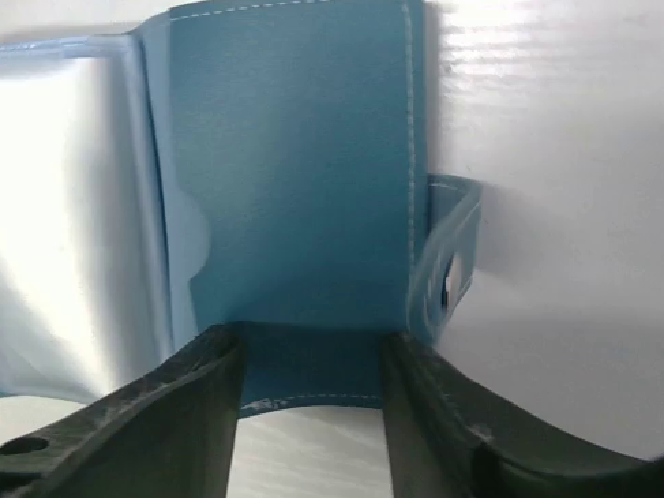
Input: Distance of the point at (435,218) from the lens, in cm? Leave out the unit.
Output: 13.5
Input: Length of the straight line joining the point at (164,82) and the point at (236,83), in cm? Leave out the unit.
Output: 1.8
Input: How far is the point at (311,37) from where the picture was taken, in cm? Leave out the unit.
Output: 12.5
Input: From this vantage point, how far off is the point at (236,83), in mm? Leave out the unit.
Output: 129
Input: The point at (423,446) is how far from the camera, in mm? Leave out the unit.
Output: 99
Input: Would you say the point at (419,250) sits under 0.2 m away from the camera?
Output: Yes.
